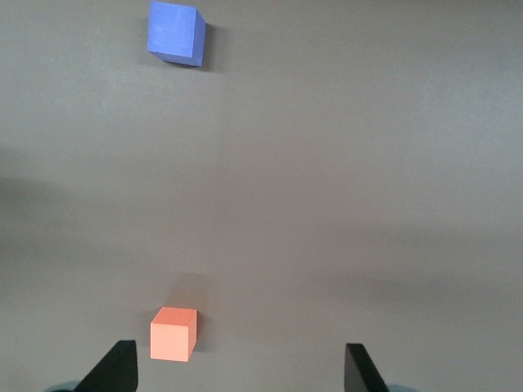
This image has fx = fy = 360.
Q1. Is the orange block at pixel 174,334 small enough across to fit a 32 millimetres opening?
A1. No.

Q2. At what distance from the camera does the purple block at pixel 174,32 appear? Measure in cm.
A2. 44.9 centimetres.

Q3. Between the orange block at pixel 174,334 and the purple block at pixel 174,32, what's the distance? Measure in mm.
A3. 430 millimetres.

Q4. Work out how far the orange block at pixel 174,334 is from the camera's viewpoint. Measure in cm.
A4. 54.9 centimetres.

